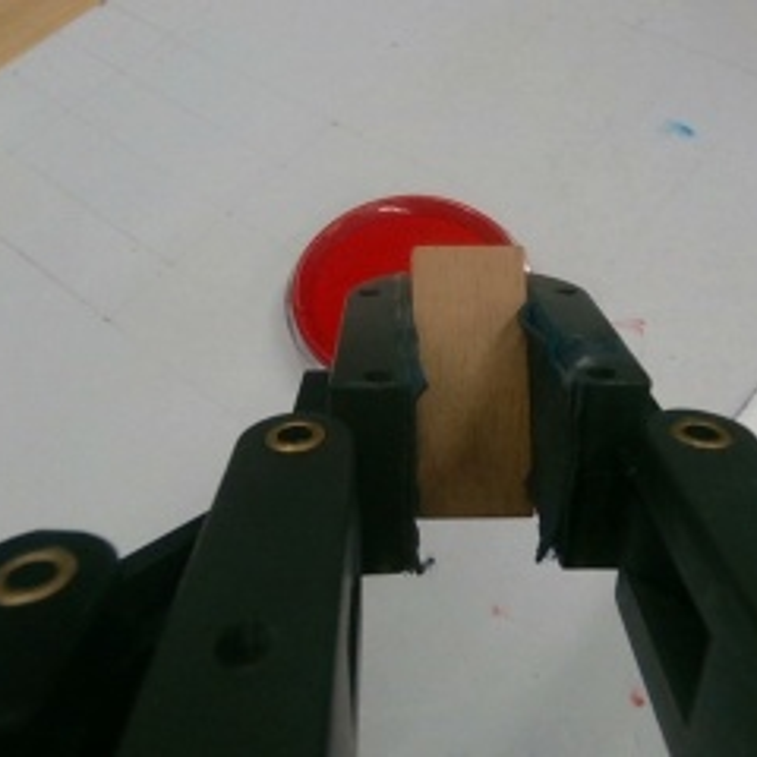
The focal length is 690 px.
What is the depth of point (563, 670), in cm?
17.8
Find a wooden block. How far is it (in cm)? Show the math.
Position in the image: (468, 279)
Opposite edges: (467, 246), (474, 514)
Size in the image = sqrt((474 - 467)**2 + (514 - 246)**2) = 268 px
True size ~ 3.9 cm
Depth = focal length * true size / size in the image = 690 * 3.9 / 268 = 10.0 cm
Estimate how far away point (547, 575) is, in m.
0.190
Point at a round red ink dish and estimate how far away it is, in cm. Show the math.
Position in the image: (364, 244)
Opposite edges: (290, 319), (461, 206)
Size in the image = sqrt((461 - 290)**2 + (319 - 206)**2) = 205 px
True size ~ 7.1 cm
Depth = focal length * true size / size in the image = 690 * 7.1 / 205 = 23.9 cm
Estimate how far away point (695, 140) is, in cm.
26.5
